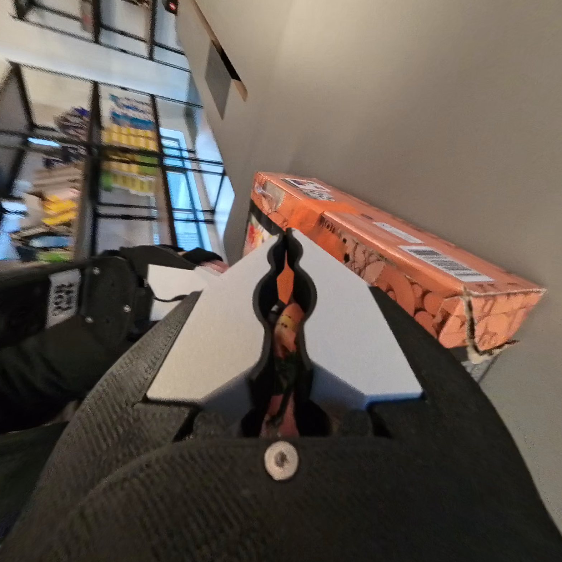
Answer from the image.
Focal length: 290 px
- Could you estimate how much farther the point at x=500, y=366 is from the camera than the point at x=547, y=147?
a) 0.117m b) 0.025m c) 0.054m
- b
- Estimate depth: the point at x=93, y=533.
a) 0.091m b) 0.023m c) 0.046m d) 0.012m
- c
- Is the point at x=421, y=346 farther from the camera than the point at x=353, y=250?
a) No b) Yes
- a
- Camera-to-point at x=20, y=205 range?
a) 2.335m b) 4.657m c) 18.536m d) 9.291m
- a
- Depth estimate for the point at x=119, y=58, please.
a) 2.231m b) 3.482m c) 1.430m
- b
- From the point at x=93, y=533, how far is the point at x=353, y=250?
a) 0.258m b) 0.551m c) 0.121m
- c
